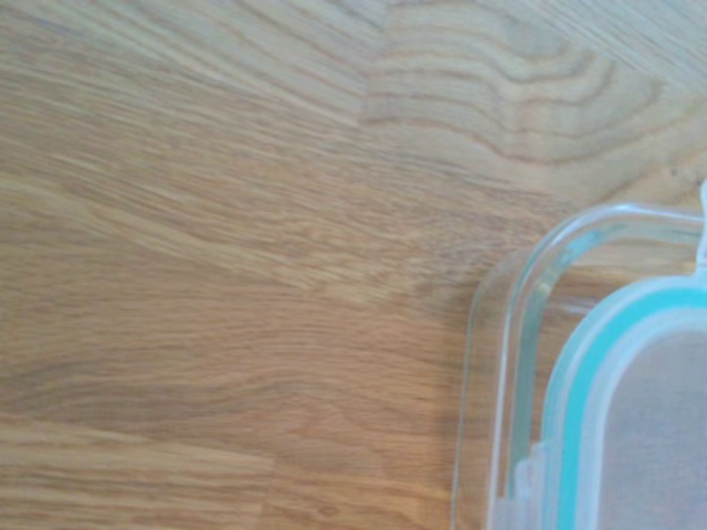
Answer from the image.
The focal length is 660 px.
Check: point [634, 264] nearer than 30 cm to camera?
yes

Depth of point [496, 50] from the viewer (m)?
0.215 m

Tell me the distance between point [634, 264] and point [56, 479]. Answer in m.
0.195 m

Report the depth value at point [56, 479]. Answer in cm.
17.8 cm

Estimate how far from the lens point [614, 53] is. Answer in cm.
22.9 cm

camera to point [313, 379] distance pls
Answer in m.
0.199 m

